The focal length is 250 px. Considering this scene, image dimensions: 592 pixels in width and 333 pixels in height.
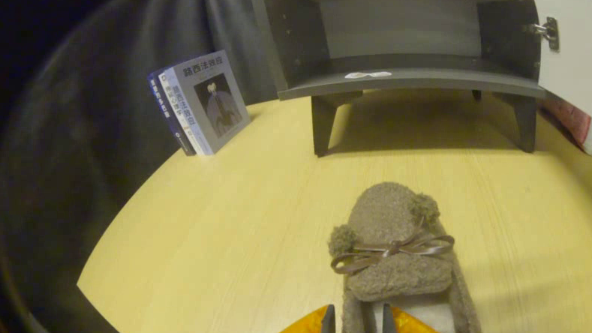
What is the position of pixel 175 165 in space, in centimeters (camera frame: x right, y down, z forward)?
(-30.5, -1.9, 56.7)

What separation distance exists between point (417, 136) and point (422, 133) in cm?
1.6

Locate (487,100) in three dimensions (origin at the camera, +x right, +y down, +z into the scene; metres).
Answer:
(0.389, -0.193, 0.401)

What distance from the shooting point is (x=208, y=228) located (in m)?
0.319

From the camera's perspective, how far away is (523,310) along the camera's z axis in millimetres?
95

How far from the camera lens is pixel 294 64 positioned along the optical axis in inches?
12.49

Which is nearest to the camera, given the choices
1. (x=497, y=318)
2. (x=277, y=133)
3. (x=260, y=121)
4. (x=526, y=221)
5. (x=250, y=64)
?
(x=497, y=318)

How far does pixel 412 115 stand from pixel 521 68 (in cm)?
22.9

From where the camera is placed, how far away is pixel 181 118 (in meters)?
0.497

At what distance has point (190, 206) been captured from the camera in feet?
1.248

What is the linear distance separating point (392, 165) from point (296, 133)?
0.719 ft

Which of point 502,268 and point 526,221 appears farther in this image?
point 526,221

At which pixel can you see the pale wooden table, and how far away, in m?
(214, 235), 0.303 m

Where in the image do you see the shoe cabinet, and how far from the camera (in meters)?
(401, 82), 0.249 meters

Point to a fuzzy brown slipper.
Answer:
(395, 235)

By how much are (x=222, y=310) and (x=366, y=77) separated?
0.336m

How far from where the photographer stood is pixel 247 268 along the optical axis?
24.3cm

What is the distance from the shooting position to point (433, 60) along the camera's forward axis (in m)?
0.348

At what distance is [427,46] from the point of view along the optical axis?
17.16 inches

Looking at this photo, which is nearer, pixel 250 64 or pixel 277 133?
pixel 277 133
